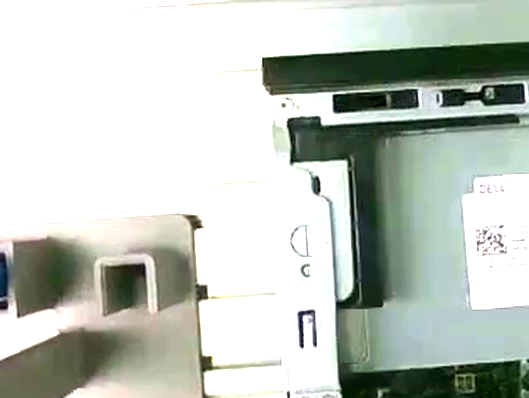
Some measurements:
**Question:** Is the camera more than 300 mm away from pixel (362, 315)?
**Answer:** no

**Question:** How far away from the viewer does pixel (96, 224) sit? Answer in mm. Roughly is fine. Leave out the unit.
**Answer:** 384

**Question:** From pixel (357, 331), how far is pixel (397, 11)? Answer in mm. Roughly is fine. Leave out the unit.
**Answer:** 220

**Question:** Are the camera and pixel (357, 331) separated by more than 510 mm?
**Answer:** no

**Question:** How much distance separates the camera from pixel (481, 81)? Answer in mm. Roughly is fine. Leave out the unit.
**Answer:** 199

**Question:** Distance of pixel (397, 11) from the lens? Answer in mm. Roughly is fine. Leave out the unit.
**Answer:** 368

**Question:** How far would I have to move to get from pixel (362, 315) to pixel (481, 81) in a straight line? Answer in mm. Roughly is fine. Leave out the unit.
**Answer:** 83

